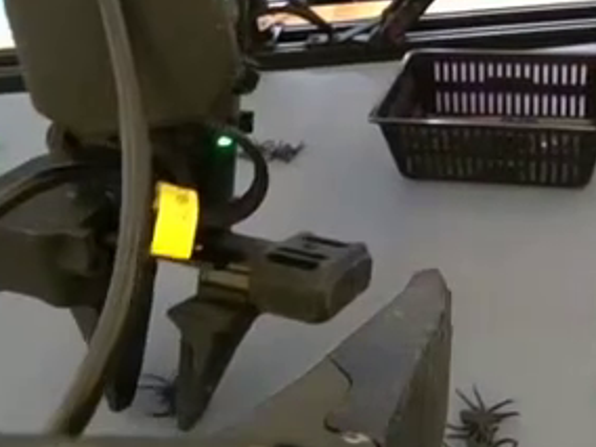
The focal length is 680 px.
Prompt: How far is pixel 378,322 from where the picture was taken?
A: 85 mm B: 213 mm C: 135 mm D: 54 mm
Response: A

Prompt: I want to know how far pixel 273,76 is from the camera.
A: 641 mm B: 399 mm C: 1031 mm D: 1657 mm
Response: A

Prompt: Can you tell how far pixel 431,210 is from the camera?
A: 274 mm B: 432 mm
Response: B

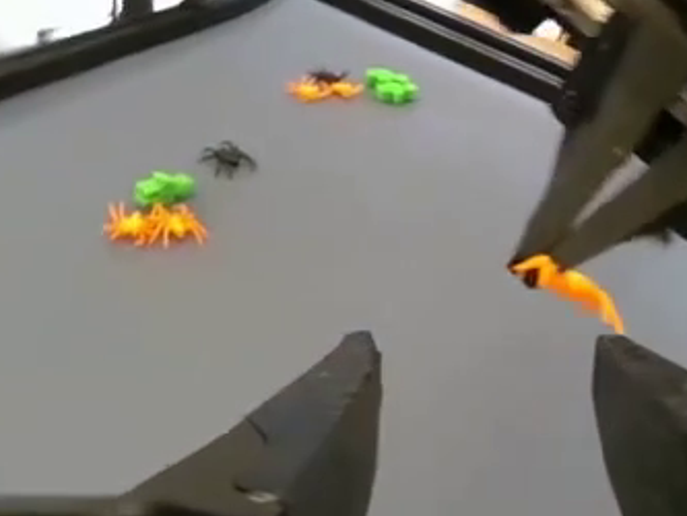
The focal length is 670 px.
Prompt: How far is pixel 440,256 from where the picture was taken?
A: 764 mm B: 204 mm C: 395 mm D: 1477 mm
Response: C

Prompt: I want to know how far pixel 246,298 is from the camera.
A: 983 mm B: 337 mm C: 576 mm
Response: B

Prompt: Can you tell how far pixel 244,71 is from the camera?
A: 107 mm B: 235 mm C: 1128 mm D: 515 mm
Response: D

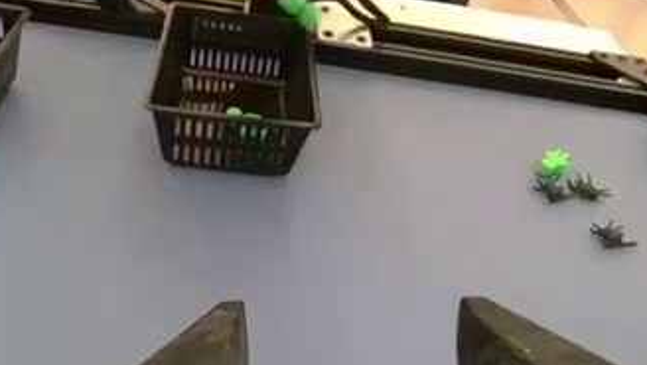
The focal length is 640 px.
Prompt: How far is pixel 212,233 from where the picture was taken?
A: 249 mm B: 391 mm C: 615 mm D: 967 mm
Response: B

Prompt: I want to know how far pixel 525,348 is from the camera.
A: 36 mm B: 55 mm C: 24 mm D: 84 mm
Response: D

Prompt: Can you tell how far pixel 409,245 is from the camera?
A: 263 mm B: 420 mm
Response: B

